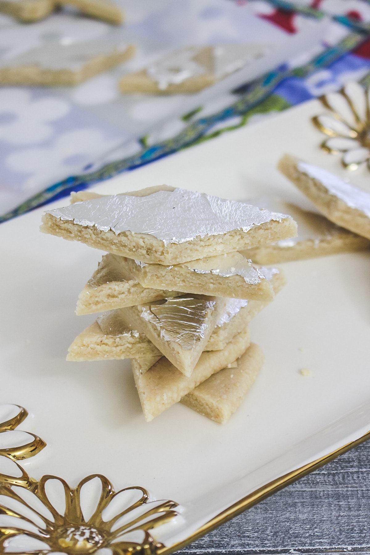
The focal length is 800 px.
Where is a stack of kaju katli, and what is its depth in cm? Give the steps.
Pixel: (174, 292)
Edges: (129, 195), (229, 414)
Size in pixels = sqrt((229 - 129)^2 + (414 - 195)^2) = 241 px
True size: about 6.1 cm
Depth = focal length * true size / size in pixels = 800 * 6.1 / 241 = 20.2 cm
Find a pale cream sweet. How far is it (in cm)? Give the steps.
Pixel: (167, 226)
Edges: (43, 222), (296, 228)
Size in pixels = sqrt((296 - 43)^2 + (228 - 222)^2) = 253 px
True size: about 6.4 cm
Depth = focal length * true size / size in pixels = 800 * 6.4 / 253 = 20.2 cm
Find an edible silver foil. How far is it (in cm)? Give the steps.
Pixel: (166, 215)
Edges: (48, 212), (288, 217)
Size in pixels = sqrt((288 - 48)^2 + (217 - 212)^2) = 240 px
True size: about 6.1 cm
Depth = focal length * true size / size in pixels = 800 * 6.1 / 240 = 20.3 cm
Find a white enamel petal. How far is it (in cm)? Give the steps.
Pixel: (135, 515)
Edges: (110, 529), (162, 500)
Size in pixels = sqrt((162 - 110)^2 + (529 - 500)^2) = 60 px
True size: about 1.4 cm
Depth = focal length * true size / size in pixels = 800 * 1.4 / 60 = 18.7 cm
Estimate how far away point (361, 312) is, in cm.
24.9
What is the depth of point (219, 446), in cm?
20.4
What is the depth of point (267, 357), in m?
0.229
